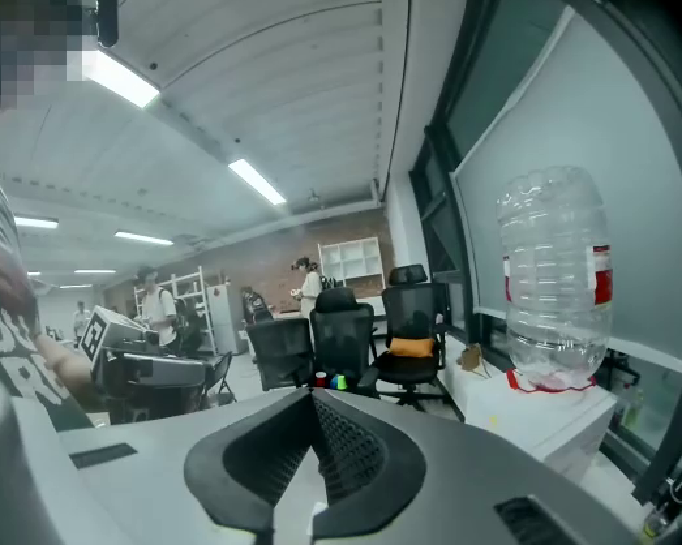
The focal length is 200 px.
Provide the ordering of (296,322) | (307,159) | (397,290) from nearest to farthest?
(296,322) < (397,290) < (307,159)

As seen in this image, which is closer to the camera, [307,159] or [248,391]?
[248,391]

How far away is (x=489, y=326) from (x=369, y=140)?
244.4 cm

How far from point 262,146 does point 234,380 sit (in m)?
3.13

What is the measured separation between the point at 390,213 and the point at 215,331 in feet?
13.23

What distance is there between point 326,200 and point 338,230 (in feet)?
2.15

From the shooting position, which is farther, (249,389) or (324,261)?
(324,261)

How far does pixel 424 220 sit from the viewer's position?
256.5cm

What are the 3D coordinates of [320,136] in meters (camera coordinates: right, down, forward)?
(-0.208, -1.585, 2.061)

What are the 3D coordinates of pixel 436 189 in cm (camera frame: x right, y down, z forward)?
(119.4, -103.8, 230.8)

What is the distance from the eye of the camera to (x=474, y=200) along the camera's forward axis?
146.3 centimetres

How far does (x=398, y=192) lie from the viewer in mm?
2684

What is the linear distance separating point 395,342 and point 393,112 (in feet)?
7.14

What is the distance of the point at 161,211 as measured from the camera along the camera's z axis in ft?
7.92

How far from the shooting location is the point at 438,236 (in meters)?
2.50

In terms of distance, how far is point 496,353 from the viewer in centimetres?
132.4

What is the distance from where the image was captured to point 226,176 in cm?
223.4

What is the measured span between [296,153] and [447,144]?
5.625 ft

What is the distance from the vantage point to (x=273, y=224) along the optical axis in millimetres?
3652

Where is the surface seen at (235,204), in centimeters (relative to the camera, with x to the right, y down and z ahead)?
(-177.0, -120.5, 301.3)

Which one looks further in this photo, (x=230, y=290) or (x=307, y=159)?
(x=230, y=290)

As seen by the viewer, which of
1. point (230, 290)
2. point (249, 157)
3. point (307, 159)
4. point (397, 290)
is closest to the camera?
point (397, 290)

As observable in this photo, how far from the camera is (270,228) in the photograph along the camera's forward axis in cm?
374.5
